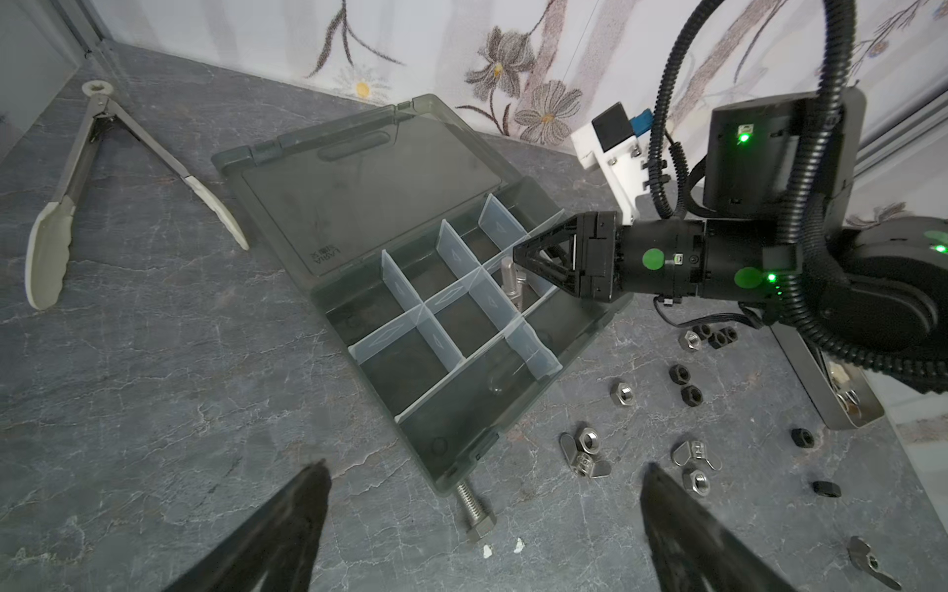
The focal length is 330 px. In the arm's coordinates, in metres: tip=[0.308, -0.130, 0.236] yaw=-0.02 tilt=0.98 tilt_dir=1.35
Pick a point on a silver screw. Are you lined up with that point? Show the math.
Silver screw: at (475, 511)
Spot straight below the gripper: (402, 481)
Offset right in the picture ≈ 0.063 m
Offset up in the picture ≈ -0.022 m
Picture right, in the arm's axes = (cos(yaw), sin(yaw)) = (cos(-0.02), sin(-0.02)) = (1.000, -0.020)
Picture up, in the arm's axes = (-sin(yaw), cos(yaw)) = (0.020, 1.000)
Move = offset right × picture right + offset up × picture up = 0.063 × (1.000, -0.020) + (-0.022) × (0.020, 1.000) = (0.063, -0.023) m
Goal = tip + move = (0.308, -0.130) + (0.063, -0.023) = (0.371, -0.153) m
Distance to move = √(0.063² + (-0.023)²) = 0.067 m
Lined up (within 0.02 m)? 0.067 ≥ 0.02, so no
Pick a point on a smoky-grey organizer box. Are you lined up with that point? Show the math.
Smoky-grey organizer box: at (359, 287)
Spot straight below the gripper: (402, 481)
Offset right in the picture ≈ -0.062 m
Offset up in the picture ≈ 0.163 m
Picture right, in the arm's axes = (cos(yaw), sin(yaw)) = (cos(-0.02), sin(-0.02)) = (1.000, -0.020)
Picture up, in the arm's axes = (-sin(yaw), cos(yaw)) = (0.020, 1.000)
Move = offset right × picture right + offset up × picture up = -0.062 × (1.000, -0.020) + 0.163 × (0.020, 1.000) = (-0.059, 0.164) m
Goal = tip + move = (0.308, -0.130) + (-0.059, 0.164) = (0.249, 0.034) m
Distance to move = √((-0.059)² + 0.164²) = 0.174 m
Lined up (within 0.02 m)? 0.174 ≥ 0.02, so no
